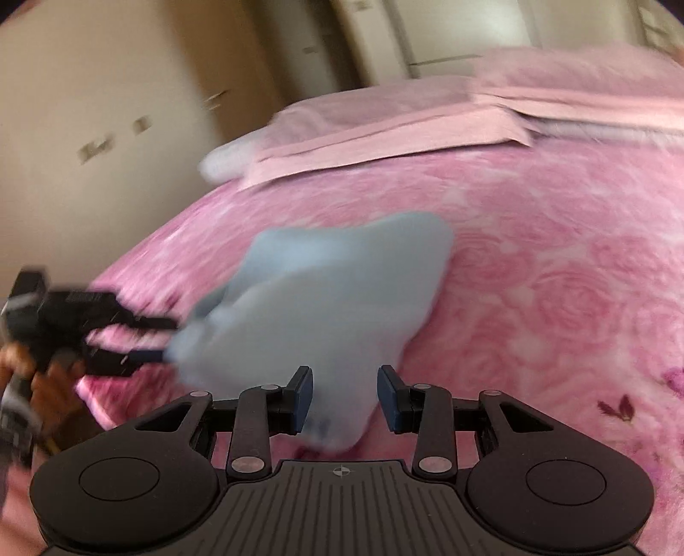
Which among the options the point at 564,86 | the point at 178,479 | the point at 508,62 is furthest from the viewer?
the point at 508,62

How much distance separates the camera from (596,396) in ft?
0.52

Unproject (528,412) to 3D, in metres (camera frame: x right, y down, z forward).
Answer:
(0.052, 0.033, 0.074)

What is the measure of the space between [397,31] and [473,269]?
2.15 meters

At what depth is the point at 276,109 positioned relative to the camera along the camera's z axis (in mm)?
2206

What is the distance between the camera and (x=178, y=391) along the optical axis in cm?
28.7

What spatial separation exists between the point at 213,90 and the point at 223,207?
1490 mm

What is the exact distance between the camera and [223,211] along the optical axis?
2.724 feet

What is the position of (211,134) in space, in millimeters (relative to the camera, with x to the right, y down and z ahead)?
(-895, -1110, 1851)

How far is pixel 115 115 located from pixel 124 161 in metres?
0.30

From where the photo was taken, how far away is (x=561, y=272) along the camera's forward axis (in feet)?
0.87

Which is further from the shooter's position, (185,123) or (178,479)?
(185,123)

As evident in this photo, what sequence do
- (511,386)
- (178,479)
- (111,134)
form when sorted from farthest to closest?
(111,134) → (511,386) → (178,479)

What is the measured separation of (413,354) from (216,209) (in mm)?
797

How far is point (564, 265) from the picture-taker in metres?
0.27

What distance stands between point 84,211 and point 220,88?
121.3 centimetres

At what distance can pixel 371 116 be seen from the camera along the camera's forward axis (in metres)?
0.68

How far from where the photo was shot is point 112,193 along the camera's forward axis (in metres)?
1.36

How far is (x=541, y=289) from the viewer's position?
258 millimetres

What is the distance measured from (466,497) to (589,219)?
43.7 cm

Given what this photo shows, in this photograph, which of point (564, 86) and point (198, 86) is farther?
point (198, 86)

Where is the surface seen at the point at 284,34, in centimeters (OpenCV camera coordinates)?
(-66.1, -298.3, 266.8)

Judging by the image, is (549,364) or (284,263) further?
(284,263)
